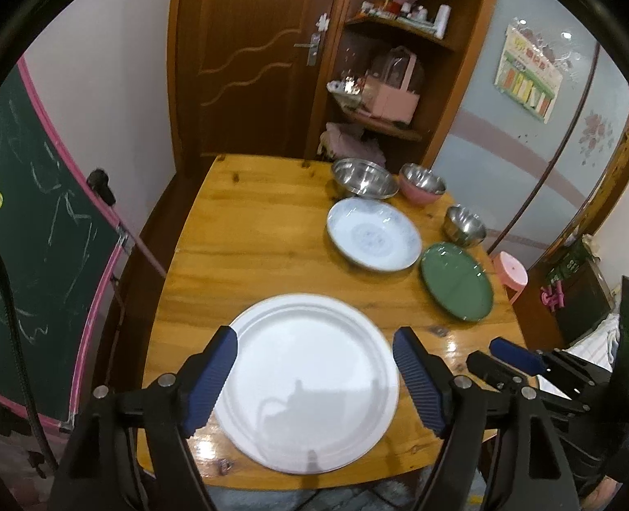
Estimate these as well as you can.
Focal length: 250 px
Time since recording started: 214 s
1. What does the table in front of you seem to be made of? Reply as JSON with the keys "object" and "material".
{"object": "table", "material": "wood"}
2. Where along the depth axis is the point at (449, 87), counting from the camera? Reply in plain English.
The scene depth at the point at (449, 87) is 25 in.
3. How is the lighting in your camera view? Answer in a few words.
Fairly bright, with some glare
4. Give the depth of the wooden door at (248, 62) relative to the camera. Reply in plain English.
The depth of the wooden door at (248, 62) is 40 in.
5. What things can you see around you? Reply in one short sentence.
I can see plates and metal bowls on a table, a chalkboard, a door, corner shelves and a wardrobe.
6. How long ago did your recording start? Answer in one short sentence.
My recording started 214 seconds ago.
7. Depth reading at the point at (198, 398)? Reply in plain English.
The distance from the camera to the point at (198, 398) is 3 in.
8. Need depth of the green plate at (456, 280) from the camera. Reply in plain English.
Seen from the camera, the green plate at (456, 280) lies at a depth of 17 in.
